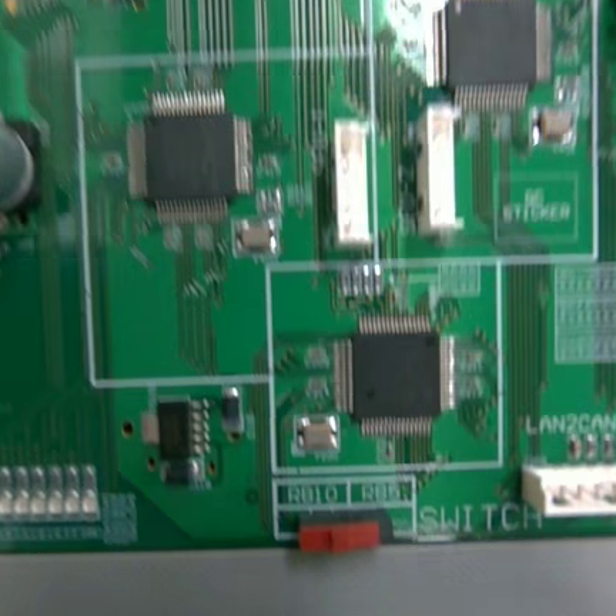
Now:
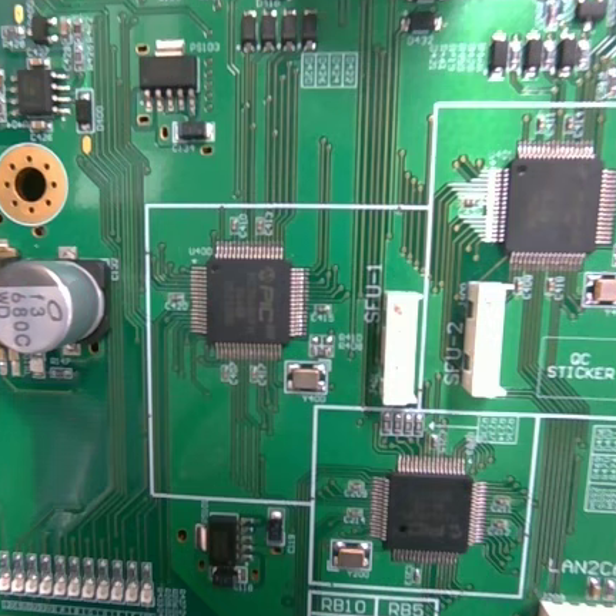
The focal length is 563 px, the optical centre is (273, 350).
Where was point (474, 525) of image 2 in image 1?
[444, 386]
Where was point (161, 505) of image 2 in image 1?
[104, 396]
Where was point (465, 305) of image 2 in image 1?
[414, 150]
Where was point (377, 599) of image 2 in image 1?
[349, 483]
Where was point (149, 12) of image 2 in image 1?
out of view
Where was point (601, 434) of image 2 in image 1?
[563, 276]
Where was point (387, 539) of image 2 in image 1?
[354, 411]
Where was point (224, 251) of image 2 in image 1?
[161, 104]
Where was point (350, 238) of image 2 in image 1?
[292, 86]
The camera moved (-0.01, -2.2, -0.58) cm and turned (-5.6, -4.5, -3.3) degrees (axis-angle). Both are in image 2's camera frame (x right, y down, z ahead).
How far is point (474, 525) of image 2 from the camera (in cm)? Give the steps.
Match in image 1: (444, 386)
Lens distortion: small
Corrected for the turn = (444, 386) rotated by (5.6, 4.5, 3.3) degrees = (492, 342)
Disparity in y = 342 − 525 = -183 px
Pixels from centre = 342 − 350 = -8 px
Depth = (focal length × move down − pixels from centre × move ahead) ÷ disparity = (563 × (-2.2) − (-8) × (-0.58)) ÷ (-183) = (-1238.6 − 4.64) ÷ (-183) = -1243.24 ÷ (-183) = 6.8 cm
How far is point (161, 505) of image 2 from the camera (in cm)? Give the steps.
Match in image 1: (104, 396)
Lens distortion: small
Corrected for the turn = (104, 396) rotated by (5.6, 4.5, 3.3) degrees = (151, 332)
Disparity in y = 332 − 505 = -173 px
Pixels from centre = 332 − 350 = -18 px
Depth = (focal length × move down − pixels from centre × move ahead) ÷ disparity = (563 × (-2.2) − (-18) × (-0.58)) ÷ (-173) = (-1238.6 − 10.44) ÷ (-173) = -1249.04 ÷ (-173) = 7.2 cm
